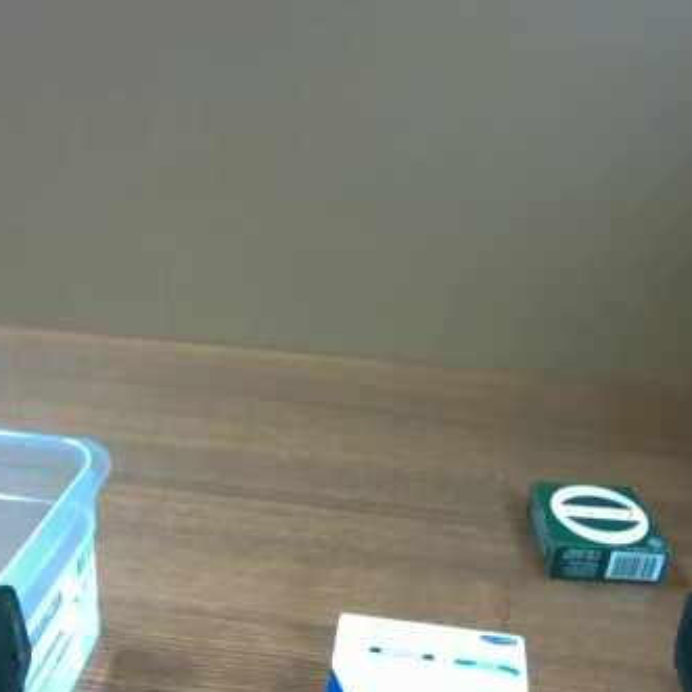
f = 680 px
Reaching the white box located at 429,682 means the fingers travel 2 centimeters to the right, 15 centimeters down and 12 centimeters forward.
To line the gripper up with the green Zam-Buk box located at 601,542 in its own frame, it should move 13 centimeters to the right and 17 centimeters down.
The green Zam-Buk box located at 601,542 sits 37 centimeters from the camera.
